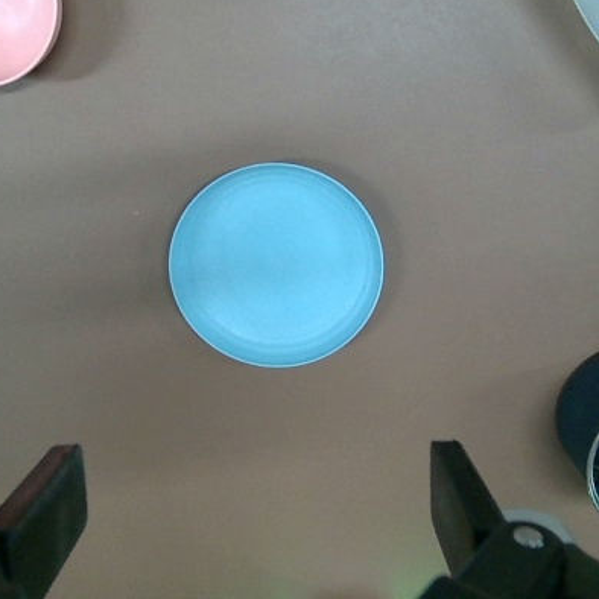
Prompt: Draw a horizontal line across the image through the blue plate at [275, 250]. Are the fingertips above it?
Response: No.

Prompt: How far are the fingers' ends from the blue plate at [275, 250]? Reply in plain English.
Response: I estimate 402 mm.

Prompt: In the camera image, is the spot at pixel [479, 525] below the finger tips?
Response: Yes.

